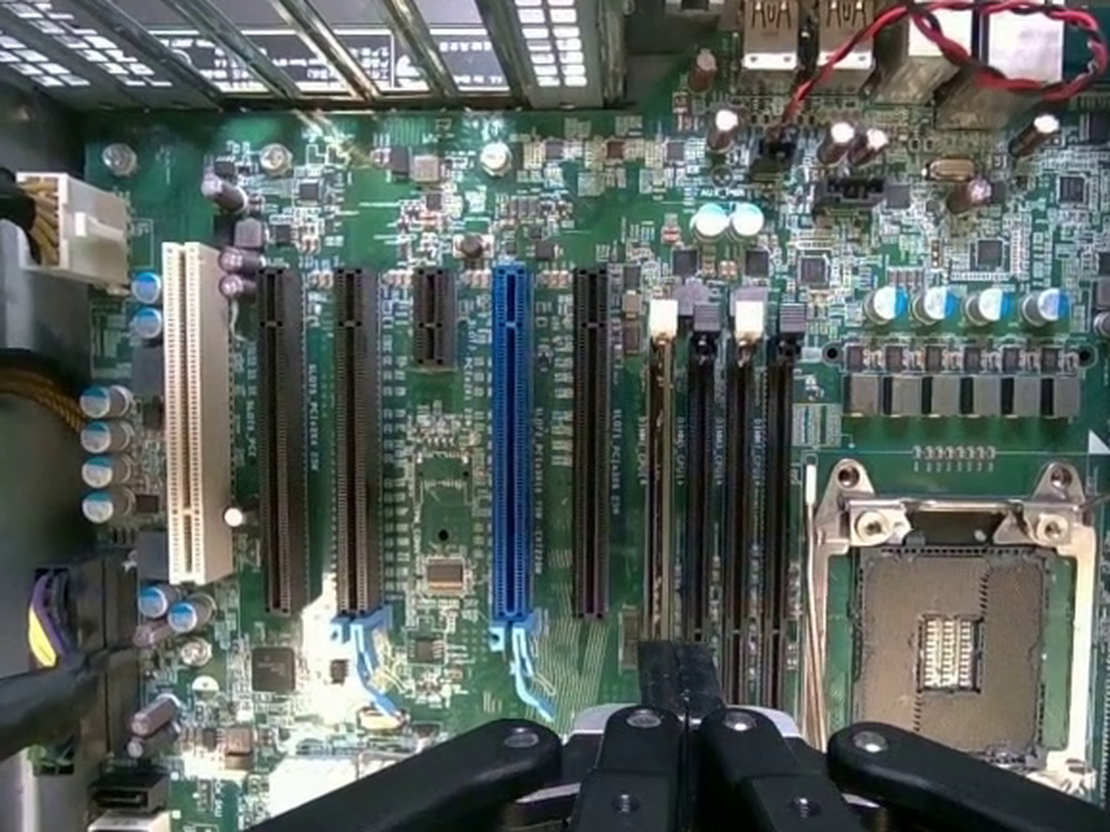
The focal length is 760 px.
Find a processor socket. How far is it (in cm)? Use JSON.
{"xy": [945, 636], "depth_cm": 19.9}
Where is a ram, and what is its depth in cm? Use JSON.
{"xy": [699, 500], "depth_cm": 19.7}
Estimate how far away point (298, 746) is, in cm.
20.4
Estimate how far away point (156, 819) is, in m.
0.200
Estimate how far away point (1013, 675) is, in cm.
19.9
